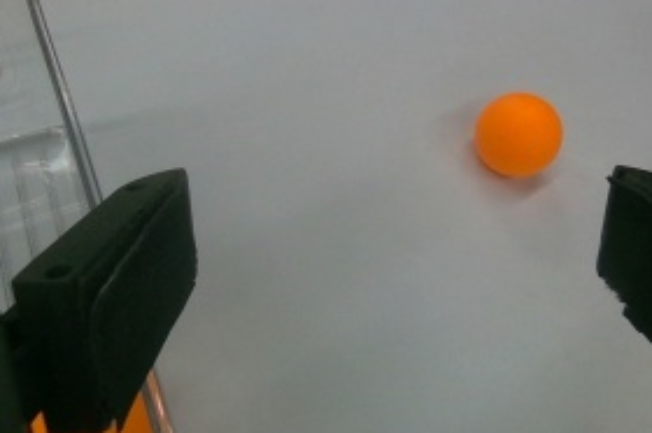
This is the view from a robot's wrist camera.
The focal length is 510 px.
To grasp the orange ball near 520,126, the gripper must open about 38 mm.
